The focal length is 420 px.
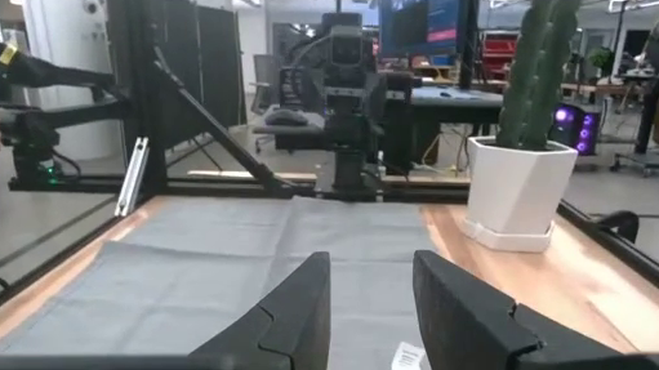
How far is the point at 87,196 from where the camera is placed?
2.661 ft

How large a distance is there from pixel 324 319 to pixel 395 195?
27.20 inches

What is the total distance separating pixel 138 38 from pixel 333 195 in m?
0.42

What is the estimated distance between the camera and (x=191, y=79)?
4.30 meters

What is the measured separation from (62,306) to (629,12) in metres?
5.48

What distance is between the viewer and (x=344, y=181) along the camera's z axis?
0.77 m

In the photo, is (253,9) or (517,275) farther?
(253,9)

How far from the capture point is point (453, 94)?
1.23 metres

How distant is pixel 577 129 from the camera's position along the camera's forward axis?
415.6cm

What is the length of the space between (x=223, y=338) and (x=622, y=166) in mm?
5209

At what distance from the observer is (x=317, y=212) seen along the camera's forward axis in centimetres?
69.9

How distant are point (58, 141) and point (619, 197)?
3896mm

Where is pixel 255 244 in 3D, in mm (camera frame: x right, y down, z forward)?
(-101, 82, 576)

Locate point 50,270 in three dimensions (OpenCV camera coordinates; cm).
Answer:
(-33.4, 10.2, 49.6)

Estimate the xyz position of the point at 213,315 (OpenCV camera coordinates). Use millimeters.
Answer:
(-116, 131, 416)

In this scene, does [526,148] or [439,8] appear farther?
[439,8]

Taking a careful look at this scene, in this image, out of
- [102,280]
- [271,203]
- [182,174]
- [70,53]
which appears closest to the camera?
[102,280]

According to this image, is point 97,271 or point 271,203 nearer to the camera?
point 97,271

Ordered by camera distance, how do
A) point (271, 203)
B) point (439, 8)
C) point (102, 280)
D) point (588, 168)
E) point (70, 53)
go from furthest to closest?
point (588, 168) > point (70, 53) > point (439, 8) > point (271, 203) > point (102, 280)

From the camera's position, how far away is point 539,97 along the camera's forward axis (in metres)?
0.53

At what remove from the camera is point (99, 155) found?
12.341ft

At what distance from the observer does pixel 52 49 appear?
3.49 m

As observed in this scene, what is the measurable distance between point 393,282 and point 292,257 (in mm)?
138
